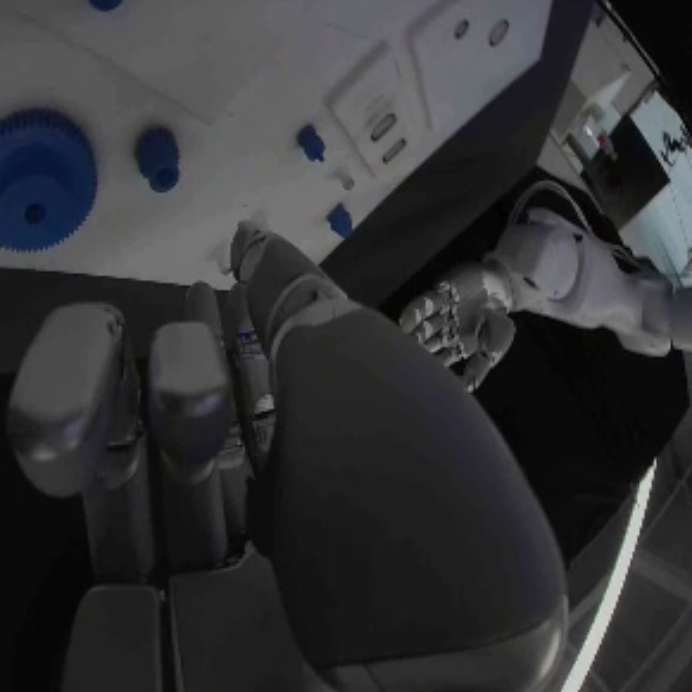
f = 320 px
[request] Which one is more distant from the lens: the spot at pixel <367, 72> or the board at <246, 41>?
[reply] The spot at pixel <367, 72> sits farther back.
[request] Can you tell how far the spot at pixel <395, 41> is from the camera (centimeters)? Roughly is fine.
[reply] It's about 17 cm away.
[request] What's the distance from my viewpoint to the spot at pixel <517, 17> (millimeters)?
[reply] It's 192 mm away.
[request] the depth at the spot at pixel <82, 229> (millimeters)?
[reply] Maybe 138 mm.
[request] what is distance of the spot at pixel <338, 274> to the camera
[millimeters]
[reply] About 439 mm from the camera.
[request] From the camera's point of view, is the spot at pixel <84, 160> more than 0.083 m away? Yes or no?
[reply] yes
